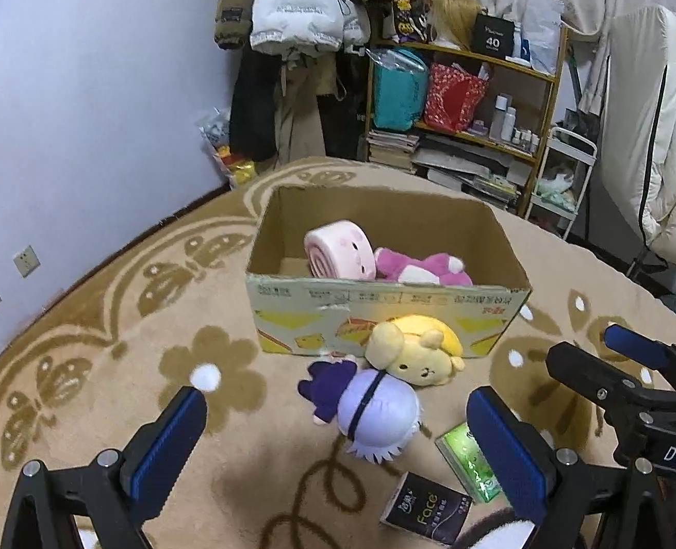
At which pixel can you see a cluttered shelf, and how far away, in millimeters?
(471, 106), 981 millimeters

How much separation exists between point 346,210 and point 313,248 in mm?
60

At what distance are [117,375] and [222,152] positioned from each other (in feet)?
3.621

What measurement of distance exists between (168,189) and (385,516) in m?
1.339

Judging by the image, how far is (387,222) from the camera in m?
0.368

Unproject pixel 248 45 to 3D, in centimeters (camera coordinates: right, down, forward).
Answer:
(-30.5, -80.0, 86.2)

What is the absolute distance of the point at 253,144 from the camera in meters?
1.152

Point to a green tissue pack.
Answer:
[468,462]

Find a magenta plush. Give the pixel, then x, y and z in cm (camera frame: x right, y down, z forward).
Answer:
(419, 267), at (8.8, -0.8, 33.7)

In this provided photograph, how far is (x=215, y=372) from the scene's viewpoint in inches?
11.35

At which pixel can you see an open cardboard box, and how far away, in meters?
(388, 308), 0.254 meters

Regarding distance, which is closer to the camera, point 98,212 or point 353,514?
point 353,514

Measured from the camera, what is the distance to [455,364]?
0.255 meters

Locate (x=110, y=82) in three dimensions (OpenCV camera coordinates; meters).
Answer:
(-0.770, -0.680, 0.732)

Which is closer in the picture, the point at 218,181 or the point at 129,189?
the point at 129,189

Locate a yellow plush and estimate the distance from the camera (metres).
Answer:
[414,346], 0.234 metres

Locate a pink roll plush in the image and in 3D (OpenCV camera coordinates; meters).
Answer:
(339, 251), at (0.002, -0.023, 0.320)

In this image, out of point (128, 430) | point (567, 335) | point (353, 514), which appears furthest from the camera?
point (567, 335)

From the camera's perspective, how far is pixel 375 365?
255 mm

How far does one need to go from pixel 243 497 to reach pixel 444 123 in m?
1.224

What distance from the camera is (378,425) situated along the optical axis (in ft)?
0.744

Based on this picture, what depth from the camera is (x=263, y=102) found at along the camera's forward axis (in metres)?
1.052

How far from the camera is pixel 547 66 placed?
0.735 metres
